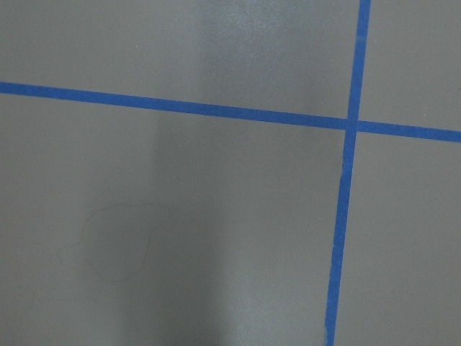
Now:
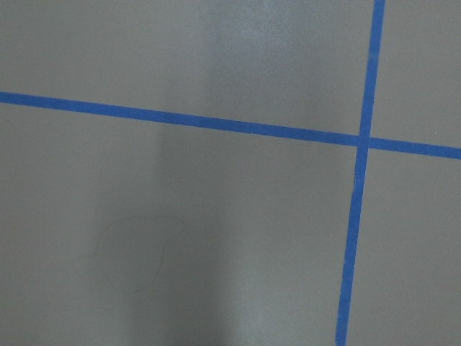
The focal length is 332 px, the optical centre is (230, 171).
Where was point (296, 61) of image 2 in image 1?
[282, 44]
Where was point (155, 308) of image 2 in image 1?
[143, 296]
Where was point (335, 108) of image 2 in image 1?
[322, 91]
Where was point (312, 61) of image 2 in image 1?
[299, 44]
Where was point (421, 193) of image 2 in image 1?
[410, 176]
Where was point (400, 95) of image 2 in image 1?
[388, 77]
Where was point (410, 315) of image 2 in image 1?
[401, 299]
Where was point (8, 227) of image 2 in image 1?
out of view
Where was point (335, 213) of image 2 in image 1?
[323, 197]
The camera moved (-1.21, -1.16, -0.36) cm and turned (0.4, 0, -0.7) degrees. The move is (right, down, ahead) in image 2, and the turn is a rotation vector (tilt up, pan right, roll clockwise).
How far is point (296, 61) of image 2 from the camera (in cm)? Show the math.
In image 1: (282, 44)
Lens distortion: small
With the camera's turn undone = (282, 44) rotated by (-0.4, 0, 0.7) degrees = (283, 47)
Disparity in y = 47 - 61 = -14 px
Pixels from centre = 47 - 171 = -124 px
Depth = (focal length * move down - pixels from centre * move ahead) / disparity = (332 * (-1.16) - (-124) * (-0.36)) / (-14) = (-385.12 - 44.64) / (-14) = -429.76 / (-14) = 30.7 cm
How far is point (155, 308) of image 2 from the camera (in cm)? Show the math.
In image 1: (143, 296)
Lens distortion: small
With the camera's turn undone = (143, 296) rotated by (-0.4, 0, 0.7) degrees = (141, 298)
Disparity in x = 141 - 155 = -14 px
Pixels from centre = 141 - 230 = -89 px
Depth = (focal length * move right - pixels from centre * move ahead) / disparity = (332 * (-1.21) - (-89) * (-0.36)) / (-14) = (-401.72 - 32.04) / (-14) = -433.76 / (-14) = 31.0 cm
